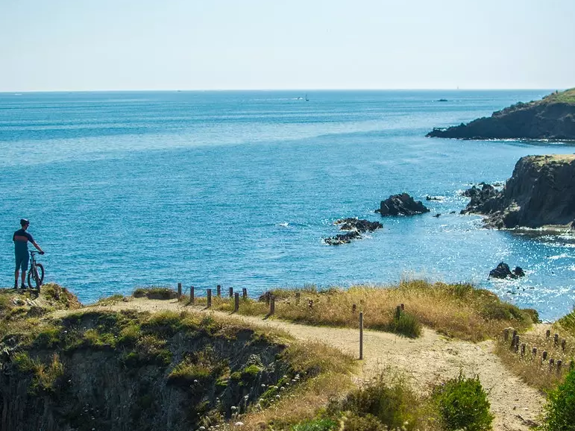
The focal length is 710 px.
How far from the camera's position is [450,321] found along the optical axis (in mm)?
22857

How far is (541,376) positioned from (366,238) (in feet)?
158

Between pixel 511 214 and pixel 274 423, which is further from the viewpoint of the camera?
pixel 511 214

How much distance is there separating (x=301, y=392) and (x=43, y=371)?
9.60 meters

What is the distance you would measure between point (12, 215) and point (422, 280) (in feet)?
185

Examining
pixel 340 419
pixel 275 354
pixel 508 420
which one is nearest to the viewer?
pixel 340 419

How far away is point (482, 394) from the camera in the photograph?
14855 mm

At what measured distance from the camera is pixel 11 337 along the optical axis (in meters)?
23.1

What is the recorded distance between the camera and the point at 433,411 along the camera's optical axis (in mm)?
14340

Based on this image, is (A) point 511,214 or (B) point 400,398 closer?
(B) point 400,398

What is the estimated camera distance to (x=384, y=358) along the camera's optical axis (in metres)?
19.3

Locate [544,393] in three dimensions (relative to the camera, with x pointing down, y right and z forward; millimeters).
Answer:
(4273, 6165, 17350)

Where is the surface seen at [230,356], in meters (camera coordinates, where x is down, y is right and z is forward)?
(4.08, -1.67, 20.73)

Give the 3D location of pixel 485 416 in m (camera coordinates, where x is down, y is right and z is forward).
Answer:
(3.99, 3.94, 14.34)

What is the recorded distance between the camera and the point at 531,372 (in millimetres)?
18185

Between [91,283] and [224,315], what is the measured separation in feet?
93.5

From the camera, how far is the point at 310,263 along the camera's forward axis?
56073mm

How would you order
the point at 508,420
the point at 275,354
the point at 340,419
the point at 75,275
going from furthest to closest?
the point at 75,275 → the point at 275,354 → the point at 508,420 → the point at 340,419

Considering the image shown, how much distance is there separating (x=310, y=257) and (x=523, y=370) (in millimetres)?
39794

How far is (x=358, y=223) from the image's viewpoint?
6981cm

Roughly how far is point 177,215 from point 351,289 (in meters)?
50.7

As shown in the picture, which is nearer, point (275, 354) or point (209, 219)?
point (275, 354)

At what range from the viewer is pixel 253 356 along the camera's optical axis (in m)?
20.1
